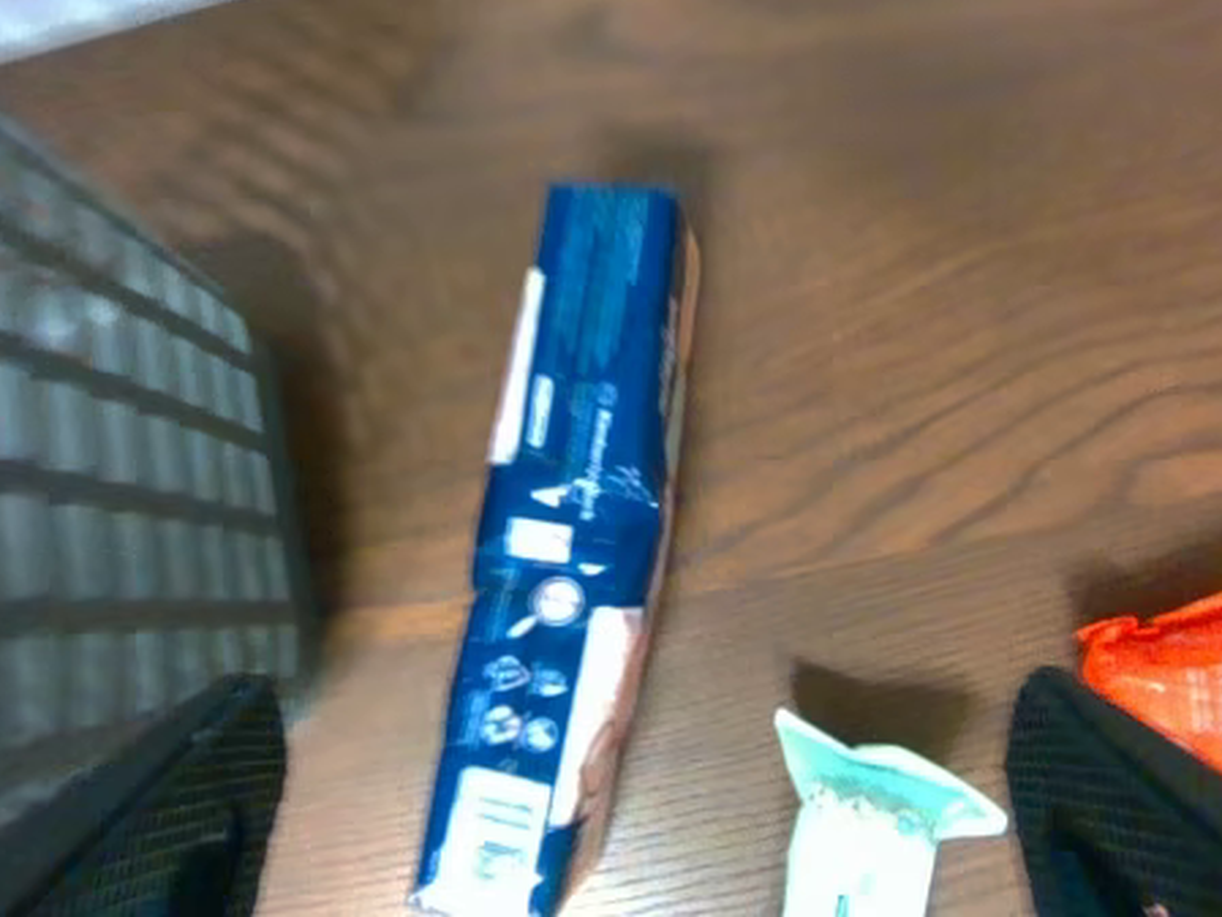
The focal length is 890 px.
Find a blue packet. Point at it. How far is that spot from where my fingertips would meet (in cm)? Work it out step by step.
Where the fingertips would meet: at (648, 747), depth ≈ 9.5 cm
Blue packet: at (589, 417), depth ≈ 32.1 cm
Forward = object depth - fingertip depth = 32.1 - 9.5 = 22.6 cm
Right of the fingertips ≈ -2.2 cm
Down from the fingertips ≈ -3.7 cm
Distance = sqrt(forward^2 + right^2 + down^2) = sqrt(22.6^2 + (-2.2)^2 + (-3.7)^2) = 23.0 cm
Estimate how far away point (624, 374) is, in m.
0.321
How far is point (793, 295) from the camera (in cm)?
39.1
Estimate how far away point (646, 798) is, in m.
0.363
